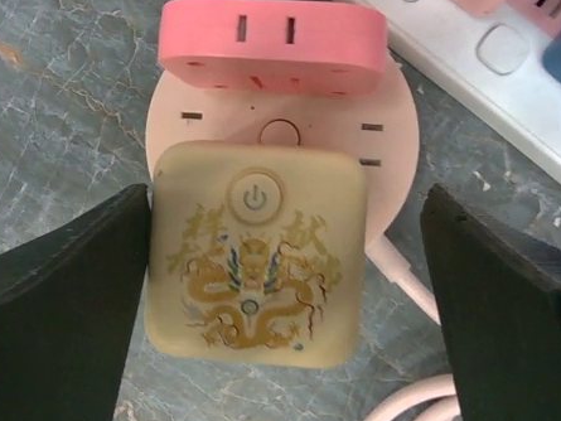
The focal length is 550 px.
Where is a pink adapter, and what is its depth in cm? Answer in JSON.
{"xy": [237, 43], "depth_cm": 14.2}
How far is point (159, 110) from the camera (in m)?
0.202
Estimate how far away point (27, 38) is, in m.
0.237
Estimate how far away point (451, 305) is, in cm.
12.2
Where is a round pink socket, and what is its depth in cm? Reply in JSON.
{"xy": [363, 127], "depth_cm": 19.6}
